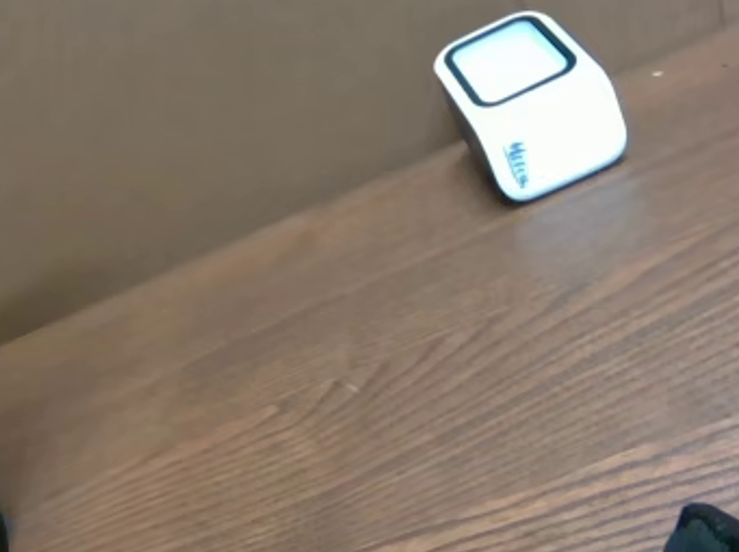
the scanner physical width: 9.5 centimeters.
